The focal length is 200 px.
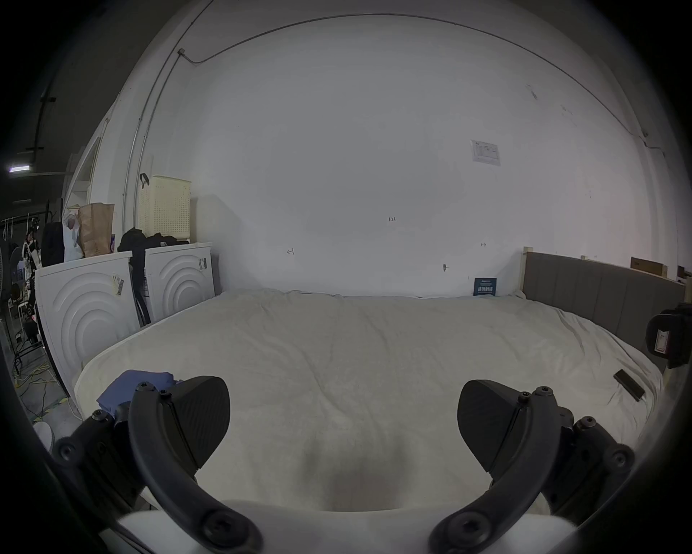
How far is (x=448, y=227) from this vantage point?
3.727 feet

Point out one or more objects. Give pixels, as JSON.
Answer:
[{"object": "shirt", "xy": [127, 384]}, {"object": "basket", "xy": [164, 206]}]

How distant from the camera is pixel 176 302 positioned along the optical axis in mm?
927

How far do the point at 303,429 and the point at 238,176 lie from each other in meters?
1.569

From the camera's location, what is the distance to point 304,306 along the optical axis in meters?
0.969

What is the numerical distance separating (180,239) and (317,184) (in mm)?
1068

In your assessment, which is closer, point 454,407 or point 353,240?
point 454,407

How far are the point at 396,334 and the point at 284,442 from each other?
0.509 m

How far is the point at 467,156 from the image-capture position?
1028 mm

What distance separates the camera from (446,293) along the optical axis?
1.202 m

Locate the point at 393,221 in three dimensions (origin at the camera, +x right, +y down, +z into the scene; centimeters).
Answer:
(27.8, -33.8, 117.7)

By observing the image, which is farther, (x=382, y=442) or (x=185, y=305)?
(x=185, y=305)

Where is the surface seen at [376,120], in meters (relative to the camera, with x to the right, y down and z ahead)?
(0.194, -1.020, 1.067)

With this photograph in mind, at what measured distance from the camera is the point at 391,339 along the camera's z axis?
2.105 ft

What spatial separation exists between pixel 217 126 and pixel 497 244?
2.344 m

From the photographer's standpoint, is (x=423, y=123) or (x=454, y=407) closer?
(x=454, y=407)

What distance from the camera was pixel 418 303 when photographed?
1.029 metres

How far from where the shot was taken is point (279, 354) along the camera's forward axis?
0.536 meters
